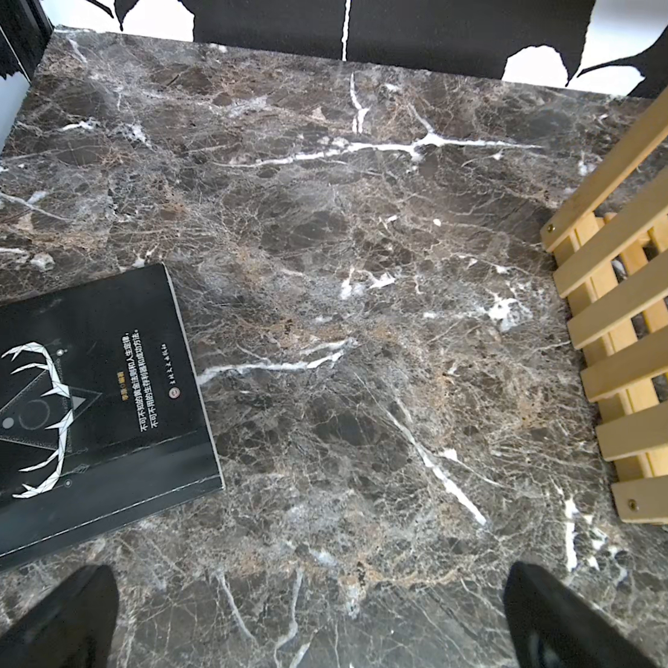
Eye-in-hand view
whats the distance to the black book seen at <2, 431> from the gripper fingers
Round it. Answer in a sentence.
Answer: Right now, the black book seen at <2, 431> is 22 centimetres from the gripper tips.
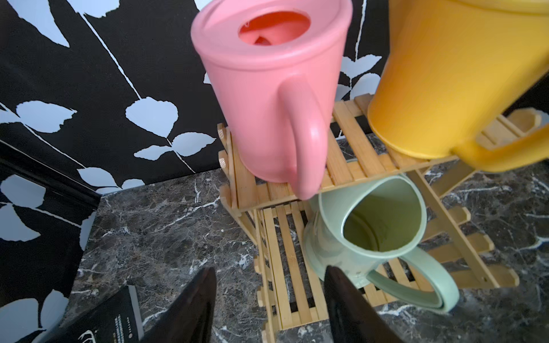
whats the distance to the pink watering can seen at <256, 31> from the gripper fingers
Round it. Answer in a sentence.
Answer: Right now, the pink watering can seen at <256, 31> is 14 centimetres from the gripper tips.
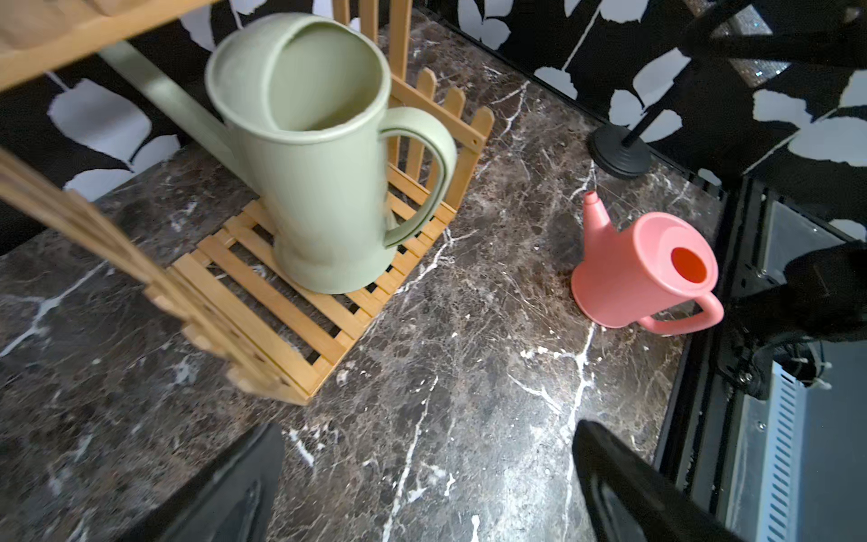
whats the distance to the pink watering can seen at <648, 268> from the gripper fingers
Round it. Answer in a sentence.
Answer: Right now, the pink watering can seen at <648, 268> is 31 centimetres from the gripper tips.
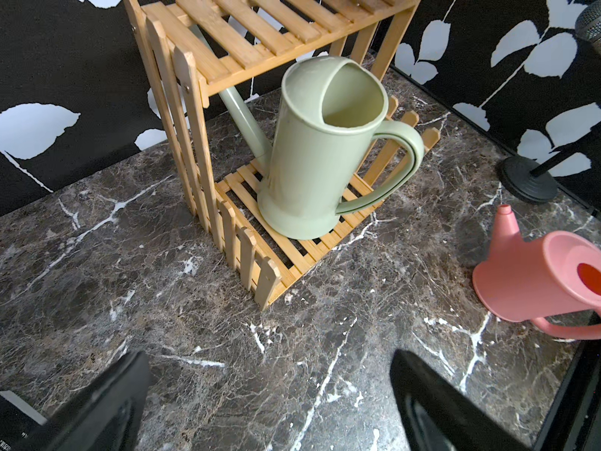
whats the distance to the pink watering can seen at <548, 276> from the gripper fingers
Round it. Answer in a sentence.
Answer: Right now, the pink watering can seen at <548, 276> is 42 centimetres from the gripper tips.
